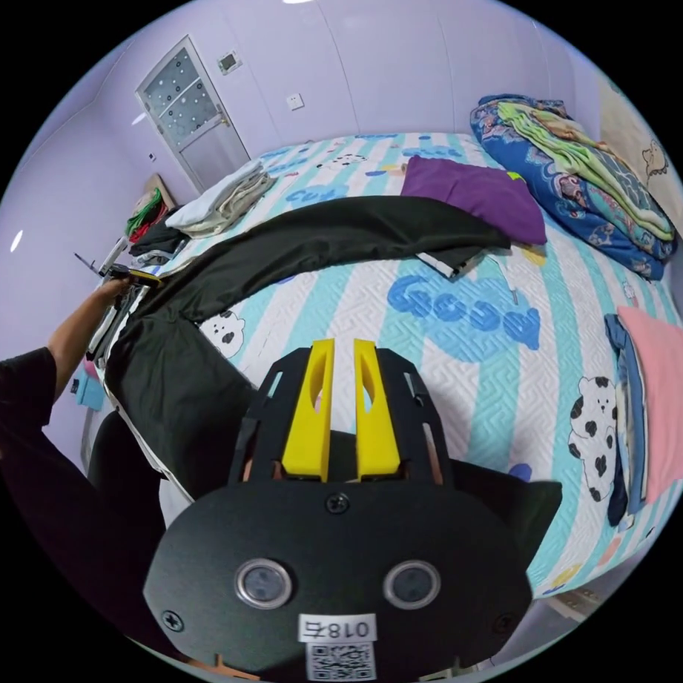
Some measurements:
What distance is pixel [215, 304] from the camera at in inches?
about 15.9 in
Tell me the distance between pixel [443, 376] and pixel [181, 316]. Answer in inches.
about 21.4 in
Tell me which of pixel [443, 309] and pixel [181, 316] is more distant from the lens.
pixel [181, 316]
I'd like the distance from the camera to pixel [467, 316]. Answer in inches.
about 10.8 in
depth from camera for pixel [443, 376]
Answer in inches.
about 9.5 in
